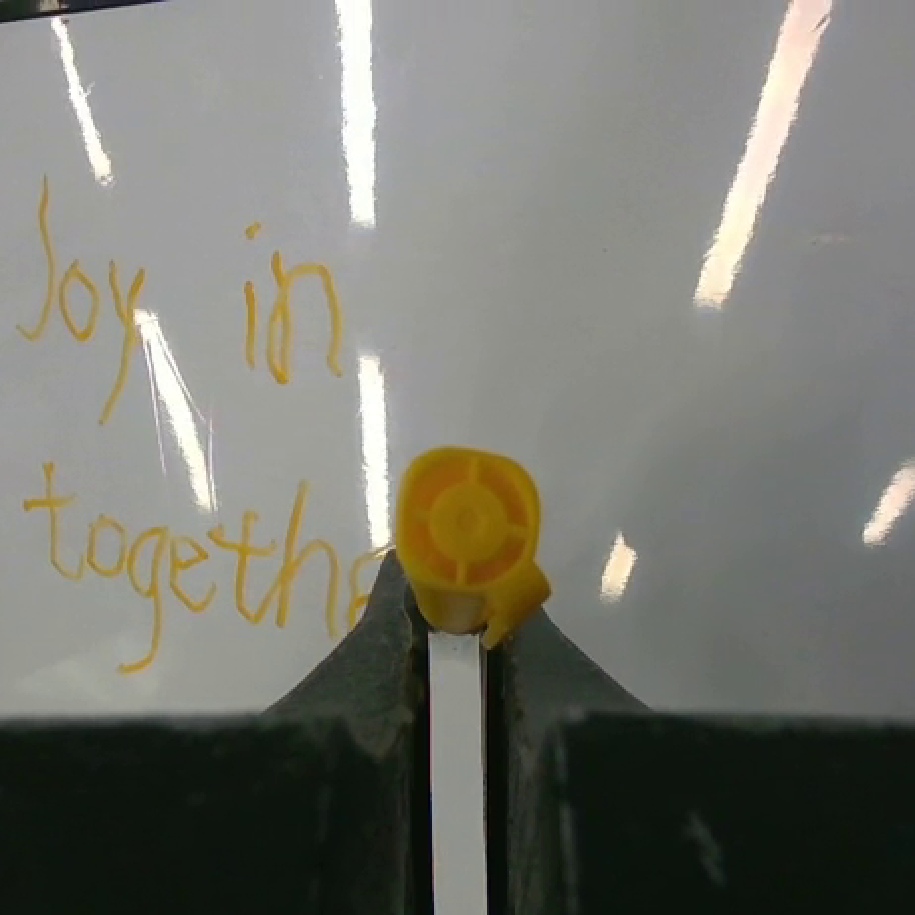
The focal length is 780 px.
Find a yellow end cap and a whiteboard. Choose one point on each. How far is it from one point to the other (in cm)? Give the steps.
Yellow end cap: at (468, 513), depth ≈ 7.6 cm
Whiteboard: at (749, 268), depth ≈ 16.5 cm
Difference in the image plane ≈ 7.7 cm
Depth difference = 16.5 - 7.6 = 8.9 cm
Distance = √(difference in the image plane² + depth difference²) = √(7.7² + 8.9²) = 11.8 cm
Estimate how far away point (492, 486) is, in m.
0.076
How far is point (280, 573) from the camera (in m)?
0.239
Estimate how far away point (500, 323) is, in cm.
19.3
